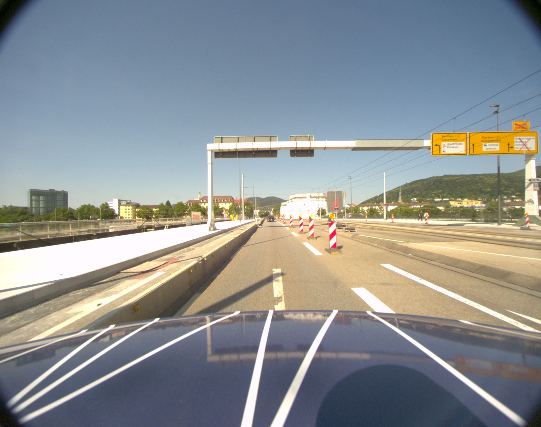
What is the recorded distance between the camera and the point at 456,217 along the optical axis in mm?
28471

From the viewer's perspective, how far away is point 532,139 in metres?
16.5

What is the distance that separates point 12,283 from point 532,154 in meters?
31.7

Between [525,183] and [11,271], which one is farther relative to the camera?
[525,183]

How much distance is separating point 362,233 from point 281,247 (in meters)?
6.53

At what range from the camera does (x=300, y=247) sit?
30.5 feet

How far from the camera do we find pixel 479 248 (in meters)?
7.02

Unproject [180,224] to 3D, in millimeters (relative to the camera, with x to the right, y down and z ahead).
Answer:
(-10641, 1042, 22134)

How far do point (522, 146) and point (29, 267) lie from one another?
105 ft

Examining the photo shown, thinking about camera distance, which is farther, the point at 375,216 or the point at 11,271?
the point at 375,216

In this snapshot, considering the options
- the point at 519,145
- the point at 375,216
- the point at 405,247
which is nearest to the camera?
the point at 405,247

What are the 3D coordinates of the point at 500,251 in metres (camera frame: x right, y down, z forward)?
(7.84, 1.22, 6.50)

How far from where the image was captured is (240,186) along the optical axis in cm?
3419

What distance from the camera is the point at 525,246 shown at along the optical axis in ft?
23.4

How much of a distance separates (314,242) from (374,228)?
7.70 meters

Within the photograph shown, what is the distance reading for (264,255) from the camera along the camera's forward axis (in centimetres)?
766

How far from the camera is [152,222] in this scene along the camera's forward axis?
17215mm

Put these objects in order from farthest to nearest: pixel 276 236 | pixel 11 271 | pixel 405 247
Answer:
pixel 276 236 → pixel 405 247 → pixel 11 271

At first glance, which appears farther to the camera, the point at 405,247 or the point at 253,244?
the point at 253,244

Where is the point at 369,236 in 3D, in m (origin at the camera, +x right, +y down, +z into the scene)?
(5.55, 1.21, 10.80)

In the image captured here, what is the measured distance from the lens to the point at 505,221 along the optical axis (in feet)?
72.8

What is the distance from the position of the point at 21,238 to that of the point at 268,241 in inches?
436

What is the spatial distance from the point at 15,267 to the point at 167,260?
402 centimetres
